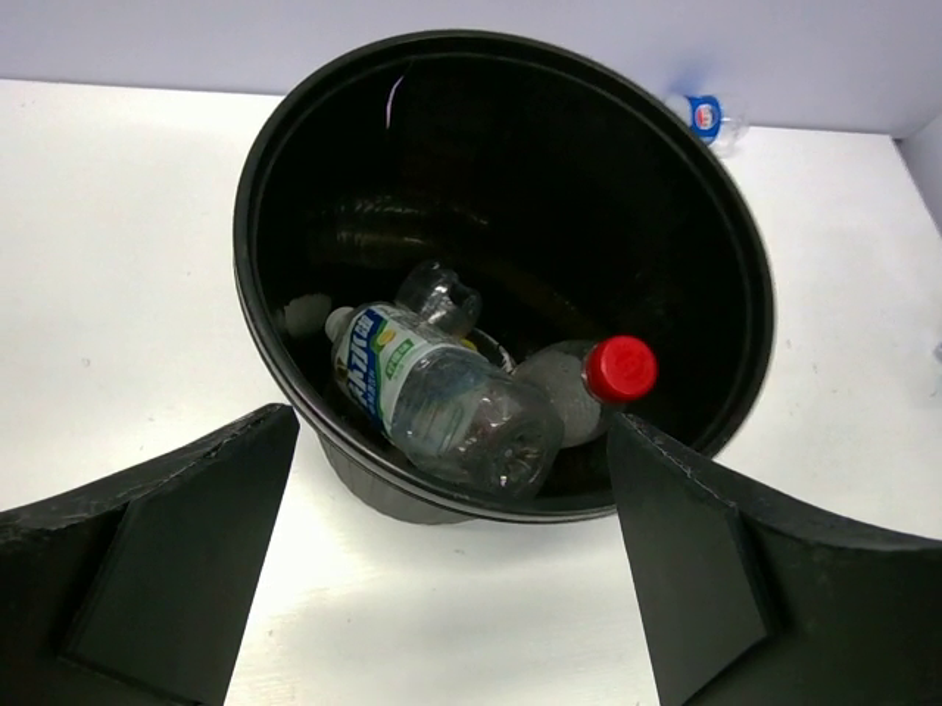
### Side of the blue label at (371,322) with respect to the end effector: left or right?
left

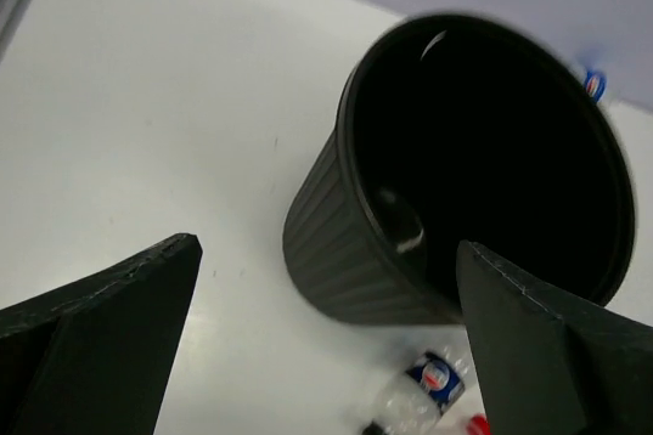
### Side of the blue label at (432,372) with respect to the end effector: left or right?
right

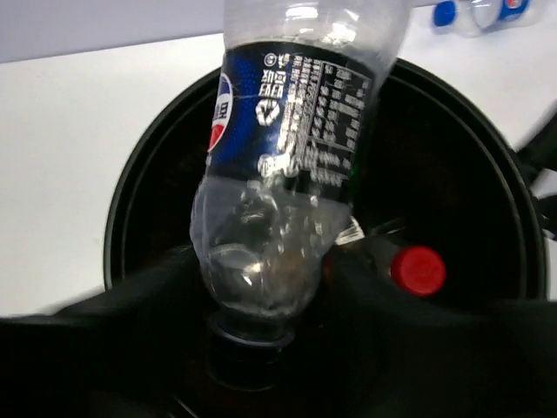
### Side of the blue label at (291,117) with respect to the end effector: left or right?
right

